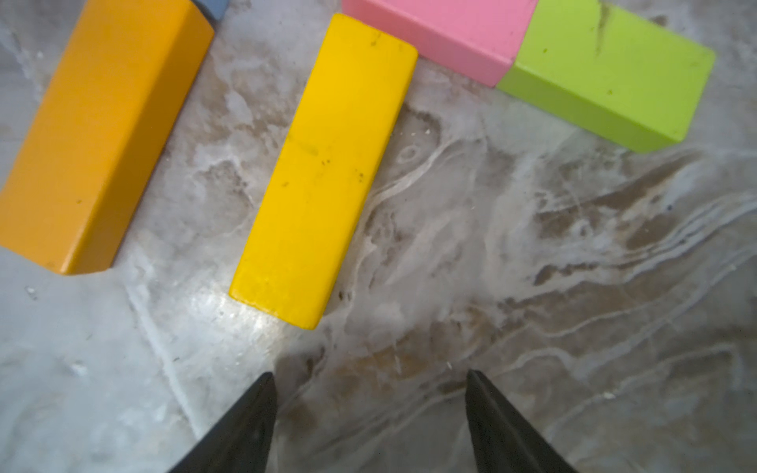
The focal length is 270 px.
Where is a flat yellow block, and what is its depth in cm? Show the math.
Pixel: (324, 172)
Endpoints: (271, 314), (378, 30)
Span in the image = sqrt((378 - 271)**2 + (314 - 30)**2) = 303 px
True span ~ 8.9 cm
Depth = focal length * true span / span in the image = 270 * 8.9 / 303 = 7.9 cm
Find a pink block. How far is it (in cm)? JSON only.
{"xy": [442, 32], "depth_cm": 8.4}
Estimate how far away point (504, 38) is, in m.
0.08
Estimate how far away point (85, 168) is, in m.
0.08
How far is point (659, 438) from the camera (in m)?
0.10
